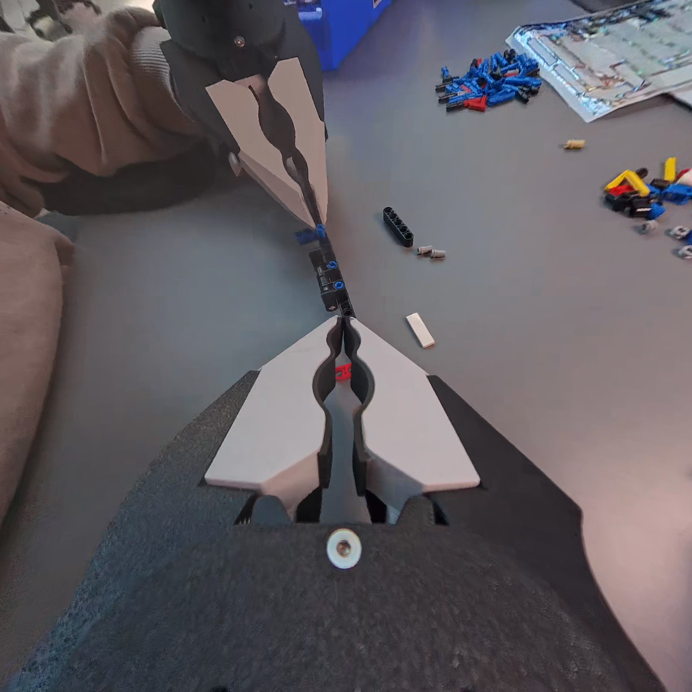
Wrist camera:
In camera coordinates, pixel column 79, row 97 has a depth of 0.24 m.
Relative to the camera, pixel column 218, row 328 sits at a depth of 0.21 m.
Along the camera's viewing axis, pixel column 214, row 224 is 0.26 m out.
